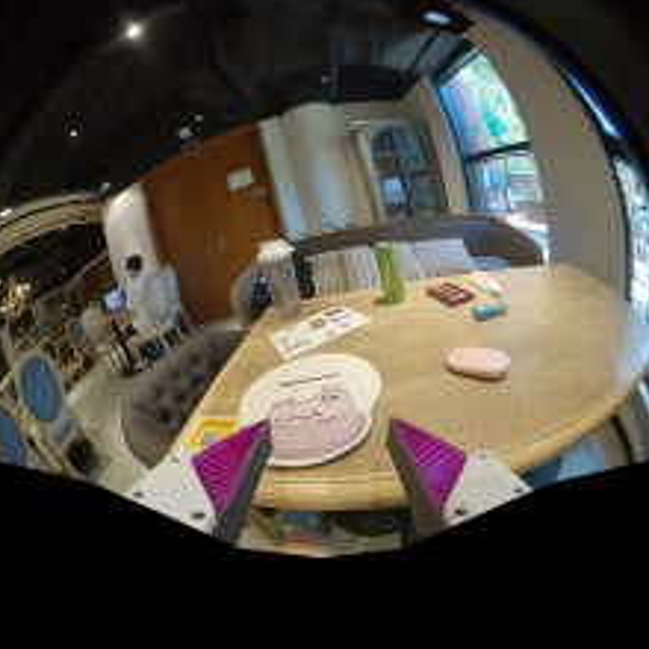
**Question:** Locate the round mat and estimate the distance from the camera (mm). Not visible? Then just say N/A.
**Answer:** x=308, y=402, 380 millimetres

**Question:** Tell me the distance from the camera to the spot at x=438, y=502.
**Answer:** roughly 67 millimetres

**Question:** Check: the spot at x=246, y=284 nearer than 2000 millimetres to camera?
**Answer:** yes

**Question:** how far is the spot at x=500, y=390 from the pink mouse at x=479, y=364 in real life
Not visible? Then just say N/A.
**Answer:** roughly 54 millimetres

